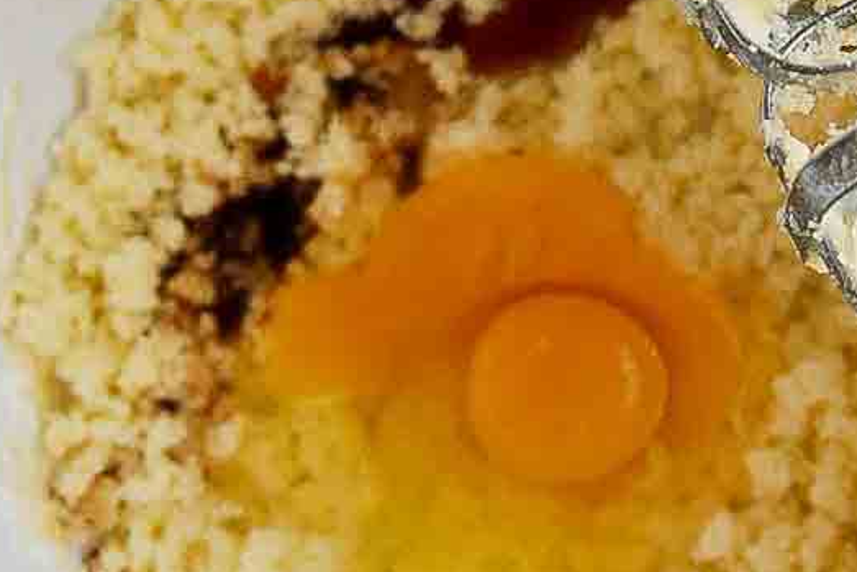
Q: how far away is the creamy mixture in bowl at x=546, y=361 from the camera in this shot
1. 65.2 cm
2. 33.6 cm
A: 1.
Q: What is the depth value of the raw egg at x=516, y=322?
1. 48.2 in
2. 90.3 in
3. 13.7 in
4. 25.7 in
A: 4.
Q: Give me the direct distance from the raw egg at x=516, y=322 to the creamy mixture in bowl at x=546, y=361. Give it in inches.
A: 0.3 in.
